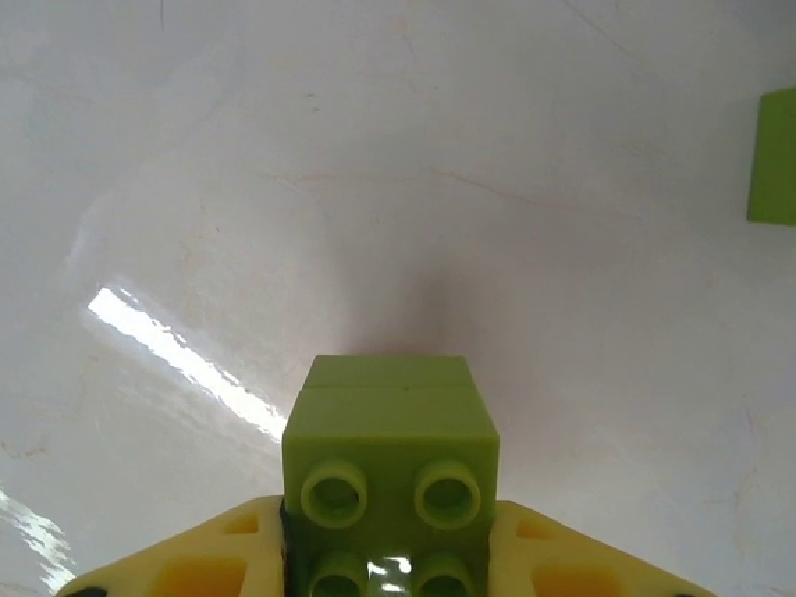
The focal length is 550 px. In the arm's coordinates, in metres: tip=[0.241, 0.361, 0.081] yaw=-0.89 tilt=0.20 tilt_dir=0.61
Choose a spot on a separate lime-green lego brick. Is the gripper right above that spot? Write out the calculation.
Separate lime-green lego brick: at (789, 155)
Going straight down, the gripper lands at: (387, 529)
Gap right in the picture: about 0.096 m
Gap up in the picture: about 0.064 m
Picture right, in the arm's axes = (cos(yaw), sin(yaw)) = (cos(-0.89), sin(-0.89)) = (0.629, -0.777)
Picture up, in the arm's axes = (-sin(yaw), cos(yaw)) = (0.777, 0.629)
Move = gap right * picture right + gap up * picture up = 0.096 * (0.629, -0.777) + 0.064 * (0.777, 0.629) = (0.110, -0.034) m
Goal = tip + move = (0.241, 0.361) + (0.110, -0.034) = (0.351, 0.327) m
Distance to move = sqrt(0.110^2 + (-0.034)^2) = 0.115 m
Lined up (within 0.02 m)? 0.115 >= 0.02, so no
